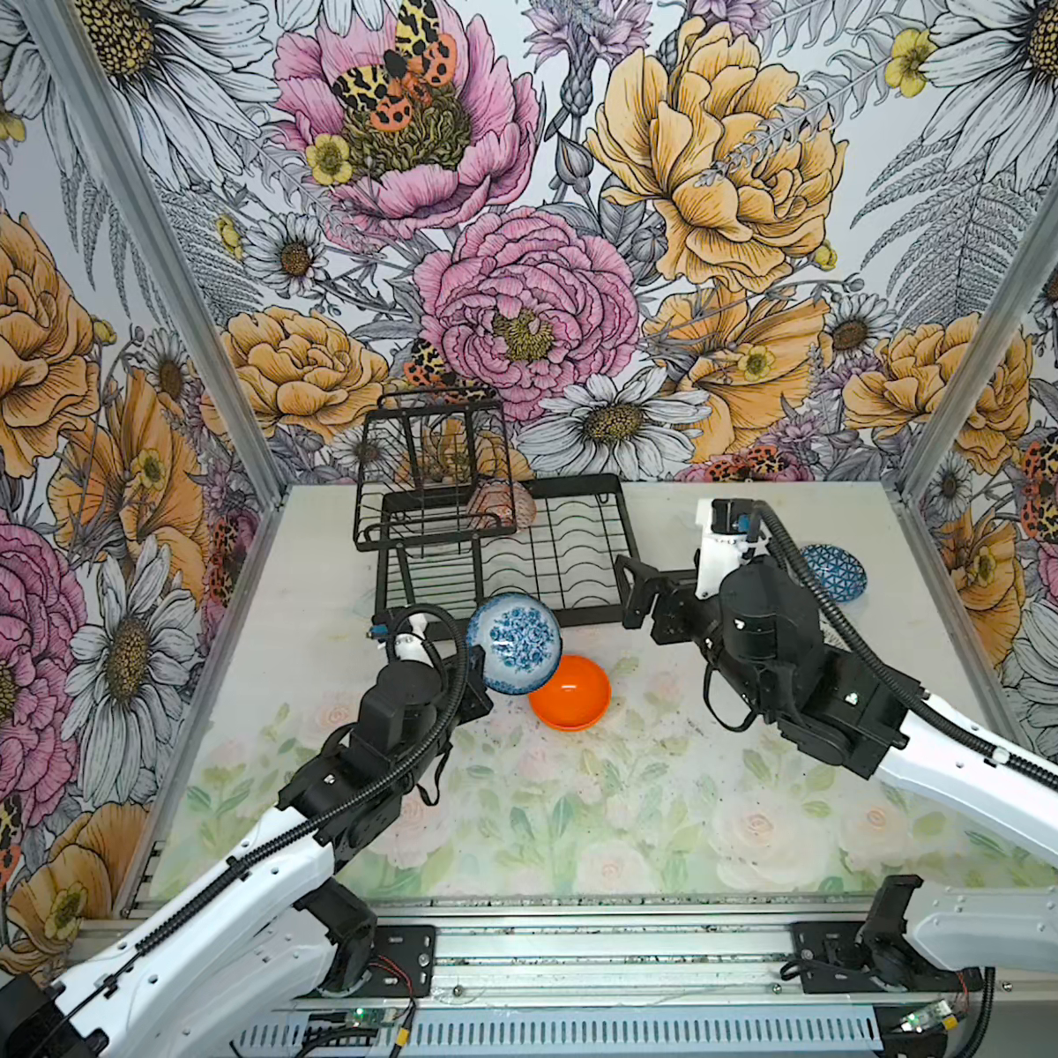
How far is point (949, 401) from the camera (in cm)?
111.4
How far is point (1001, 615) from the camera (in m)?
1.04
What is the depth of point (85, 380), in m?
0.79
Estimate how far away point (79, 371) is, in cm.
78.0
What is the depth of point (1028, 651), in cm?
97.2
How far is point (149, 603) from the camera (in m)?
0.91
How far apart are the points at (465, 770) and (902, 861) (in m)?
0.56
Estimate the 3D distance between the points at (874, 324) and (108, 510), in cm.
109.9
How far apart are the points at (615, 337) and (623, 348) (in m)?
0.02
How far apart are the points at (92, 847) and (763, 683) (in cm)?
80.7
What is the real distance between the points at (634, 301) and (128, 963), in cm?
93.4
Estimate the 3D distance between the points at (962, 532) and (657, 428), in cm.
54.4
